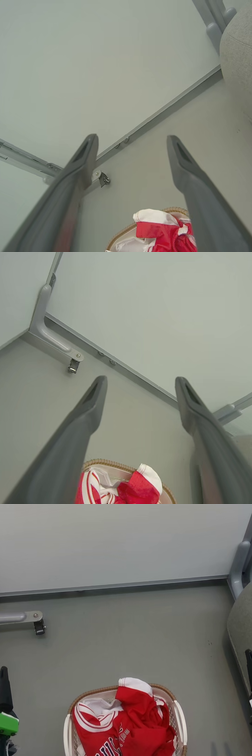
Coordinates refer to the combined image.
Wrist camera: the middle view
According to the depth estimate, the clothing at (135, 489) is 40.4 centimeters from the camera.
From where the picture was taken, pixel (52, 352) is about 69.6 centimeters away.
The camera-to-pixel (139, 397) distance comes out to 82.9 centimeters.
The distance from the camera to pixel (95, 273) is 56.3 centimeters.
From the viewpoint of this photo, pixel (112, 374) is 81.6 centimeters away.
